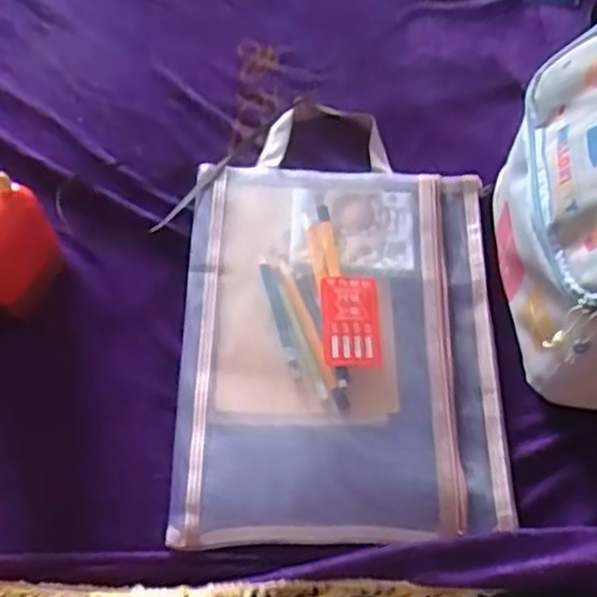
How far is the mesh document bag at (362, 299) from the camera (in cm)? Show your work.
Opposite edges: (321, 104), (321, 544)
Physical size ≈ 34.4 cm
Size in pixels = 544 − 104 = 440 px
Focal length ≈ 740 px
Distance from the camera = focal length × physical size ÷ size in pixels = 740 × 34.4 ÷ 440 = 57.9 cm
